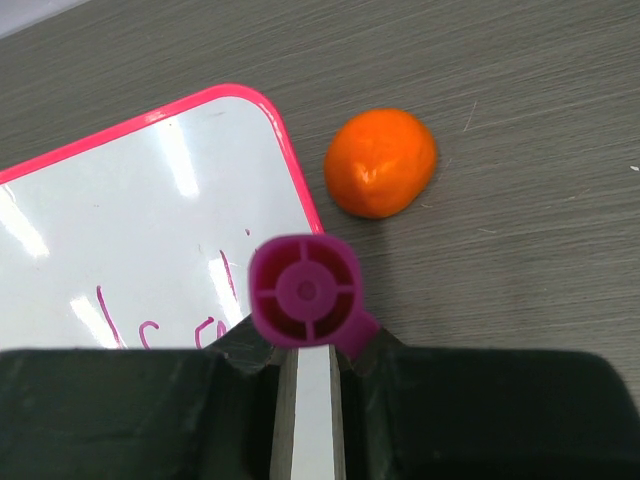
The camera sees the spot at pixel (568, 94) at a depth of 289 millimeters.
When the spot at pixel (436, 335) and the spot at pixel (283, 326) are compared by camera distance, the farther is the spot at pixel (436, 335).
Depth comparison of the spot at pixel (465, 52) and the spot at pixel (458, 302): the farther is the spot at pixel (465, 52).
The segment joining the spot at pixel (465, 52) and the spot at pixel (436, 335) has a length of 233 millimeters.
